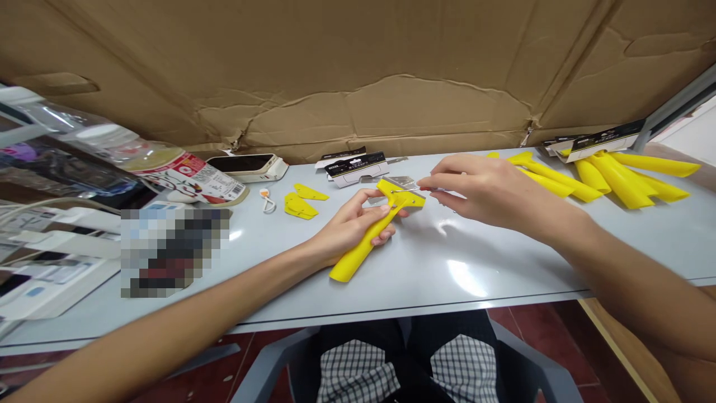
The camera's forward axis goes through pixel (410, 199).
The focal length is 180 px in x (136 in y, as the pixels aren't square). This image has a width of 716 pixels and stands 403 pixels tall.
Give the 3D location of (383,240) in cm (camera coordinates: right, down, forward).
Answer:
(-3.6, 7.4, 24.3)

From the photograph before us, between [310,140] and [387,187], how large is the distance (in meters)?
0.274

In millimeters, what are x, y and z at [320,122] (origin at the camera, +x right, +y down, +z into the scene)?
(-182, -211, 368)

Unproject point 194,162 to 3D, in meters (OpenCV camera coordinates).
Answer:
(-0.343, -0.079, 0.287)

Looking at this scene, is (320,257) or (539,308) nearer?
(320,257)

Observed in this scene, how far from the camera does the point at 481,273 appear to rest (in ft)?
0.773

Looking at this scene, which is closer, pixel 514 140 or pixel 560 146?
pixel 560 146

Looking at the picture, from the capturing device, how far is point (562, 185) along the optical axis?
318 millimetres

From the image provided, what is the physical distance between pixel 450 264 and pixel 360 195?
18.0 cm

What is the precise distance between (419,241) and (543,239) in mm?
155

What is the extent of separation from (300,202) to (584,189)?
19.88 inches

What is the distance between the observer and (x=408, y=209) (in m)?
0.312

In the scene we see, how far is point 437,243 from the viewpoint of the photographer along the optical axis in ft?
0.874

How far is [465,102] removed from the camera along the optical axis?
356 millimetres

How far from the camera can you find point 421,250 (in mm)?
259

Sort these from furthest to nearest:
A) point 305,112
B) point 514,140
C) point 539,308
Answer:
point 539,308 > point 514,140 > point 305,112

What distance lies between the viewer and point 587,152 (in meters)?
0.338

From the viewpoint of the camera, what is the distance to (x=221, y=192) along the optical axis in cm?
31.9

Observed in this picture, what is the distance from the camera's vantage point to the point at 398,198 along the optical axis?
27.2 centimetres

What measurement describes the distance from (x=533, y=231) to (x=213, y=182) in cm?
47.7

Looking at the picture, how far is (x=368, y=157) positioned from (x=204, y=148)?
380 millimetres

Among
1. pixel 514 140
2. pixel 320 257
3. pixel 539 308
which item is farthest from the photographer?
pixel 539 308

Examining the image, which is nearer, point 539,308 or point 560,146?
point 560,146
